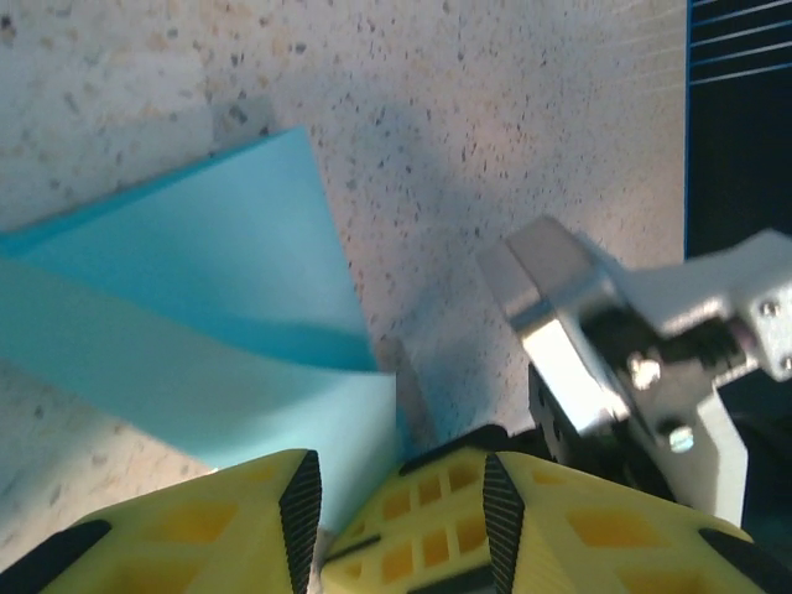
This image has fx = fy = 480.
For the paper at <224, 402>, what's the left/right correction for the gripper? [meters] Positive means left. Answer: 0.044
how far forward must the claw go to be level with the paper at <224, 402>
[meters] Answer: 0.025
